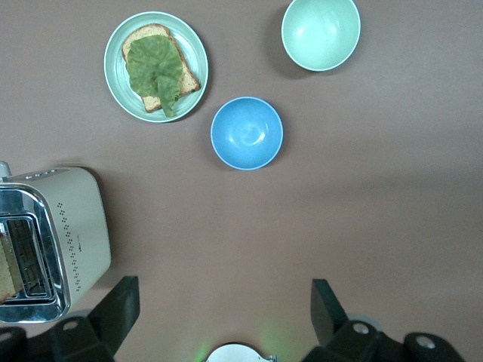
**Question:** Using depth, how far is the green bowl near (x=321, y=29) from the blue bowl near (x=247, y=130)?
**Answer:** 0.229 m

